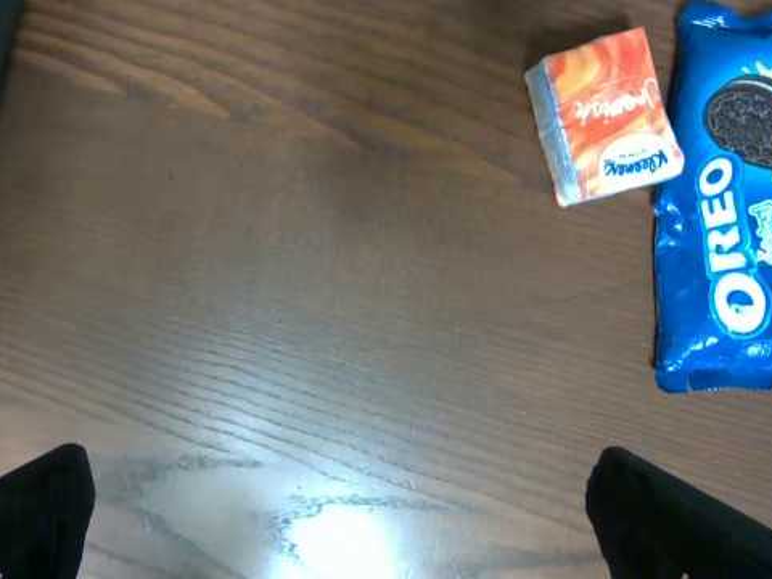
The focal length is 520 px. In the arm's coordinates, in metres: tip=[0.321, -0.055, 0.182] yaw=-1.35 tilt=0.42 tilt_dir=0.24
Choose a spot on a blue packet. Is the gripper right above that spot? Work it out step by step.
Blue packet: at (745, 55)
Spot straight below the gripper: (338, 338)
Offset right in the picture ≈ 0.192 m
Offset up in the picture ≈ 0.141 m
Picture right, in the arm's axes = (cos(yaw), sin(yaw)) = (cos(-1.35), sin(-1.35)) = (0.219, -0.976)
Picture up, in the arm's axes = (-sin(yaw), cos(yaw)) = (0.976, 0.219)
Move = offset right * picture right + offset up * picture up = 0.192 * (0.219, -0.976) + 0.141 * (0.976, 0.219) = (0.180, -0.157) m
Goal = tip + move = (0.321, -0.055) + (0.180, -0.157) = (0.501, -0.212) m
Length of the move = sqrt(0.180^2 + (-0.157)^2) = 0.239 m
Lined up (within 0.02 m)? 0.239 >= 0.02, so no
